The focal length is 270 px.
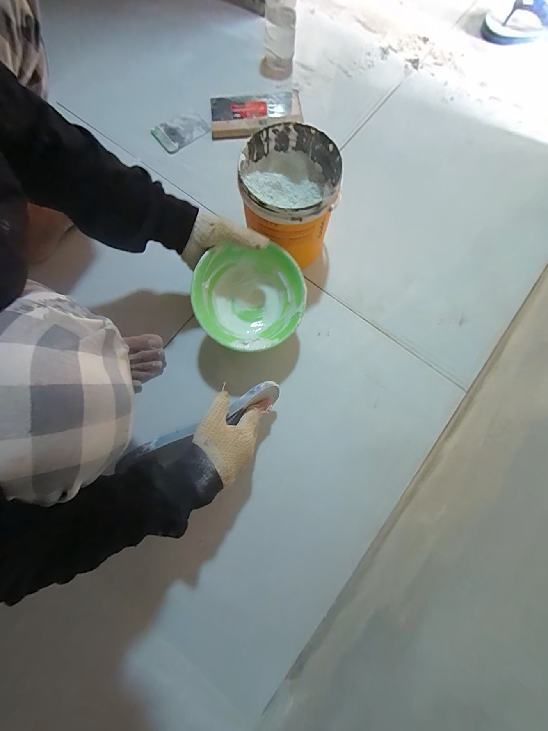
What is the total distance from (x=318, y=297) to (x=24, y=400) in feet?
1.530

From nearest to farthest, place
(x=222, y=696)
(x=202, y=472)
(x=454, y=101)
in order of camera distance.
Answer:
(x=202, y=472) → (x=222, y=696) → (x=454, y=101)

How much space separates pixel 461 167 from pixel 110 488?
89.3cm

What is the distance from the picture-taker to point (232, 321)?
0.457 metres

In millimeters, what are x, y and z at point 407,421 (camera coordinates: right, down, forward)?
(237, 99, 487)

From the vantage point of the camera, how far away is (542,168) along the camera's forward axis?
59.0 centimetres

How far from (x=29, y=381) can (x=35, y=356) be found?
1.8cm

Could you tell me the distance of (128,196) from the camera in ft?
1.139

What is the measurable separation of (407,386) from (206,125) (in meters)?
0.707

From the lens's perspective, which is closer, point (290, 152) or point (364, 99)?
point (290, 152)

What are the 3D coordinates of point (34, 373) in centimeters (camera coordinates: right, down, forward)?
(-13.4, 0.4, 15.4)

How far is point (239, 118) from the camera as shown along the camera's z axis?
2.002 ft

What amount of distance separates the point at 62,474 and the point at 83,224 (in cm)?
32.8

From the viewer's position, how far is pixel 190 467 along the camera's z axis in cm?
31.0

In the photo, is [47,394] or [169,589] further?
[169,589]

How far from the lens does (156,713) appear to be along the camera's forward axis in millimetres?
396

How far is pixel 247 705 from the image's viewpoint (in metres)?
0.388

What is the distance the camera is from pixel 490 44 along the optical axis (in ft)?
2.264

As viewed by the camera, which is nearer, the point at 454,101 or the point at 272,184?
the point at 272,184

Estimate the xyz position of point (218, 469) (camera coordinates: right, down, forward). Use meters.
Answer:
(-0.065, 0.122, 0.323)

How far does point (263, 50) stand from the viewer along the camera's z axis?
26.51 inches

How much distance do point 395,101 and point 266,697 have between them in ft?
3.866

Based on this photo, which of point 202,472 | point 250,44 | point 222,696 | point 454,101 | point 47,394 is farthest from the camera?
point 250,44
